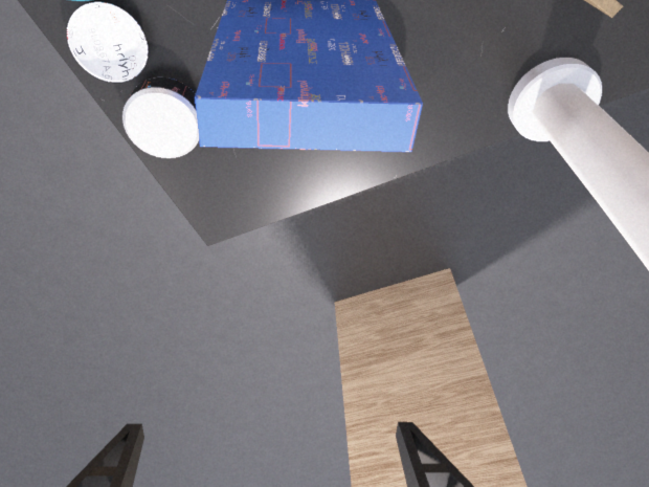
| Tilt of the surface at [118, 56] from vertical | 90 degrees |
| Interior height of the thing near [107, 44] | 0.6 inches |
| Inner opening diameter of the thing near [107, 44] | 3.0 inches |
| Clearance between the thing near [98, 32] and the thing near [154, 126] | 0.4 inches |
